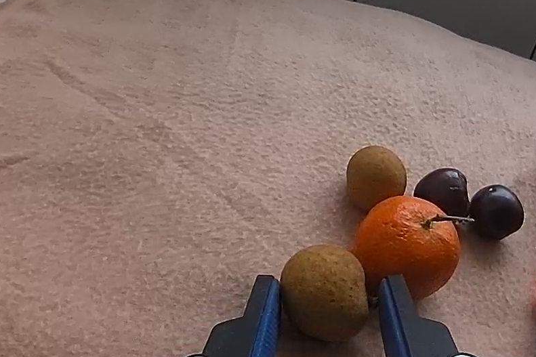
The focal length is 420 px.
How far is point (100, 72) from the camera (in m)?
0.178
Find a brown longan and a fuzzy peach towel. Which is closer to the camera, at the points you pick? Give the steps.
Brown longan: pixel (325, 291), depth ≈ 11.4 cm
Fuzzy peach towel: pixel (101, 150), depth ≈ 14.8 cm
Compare the depths: 11.4 < 14.8
Answer: brown longan
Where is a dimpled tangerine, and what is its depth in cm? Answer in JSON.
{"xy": [407, 245], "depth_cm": 13.0}
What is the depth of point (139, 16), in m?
0.217
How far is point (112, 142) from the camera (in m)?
0.152
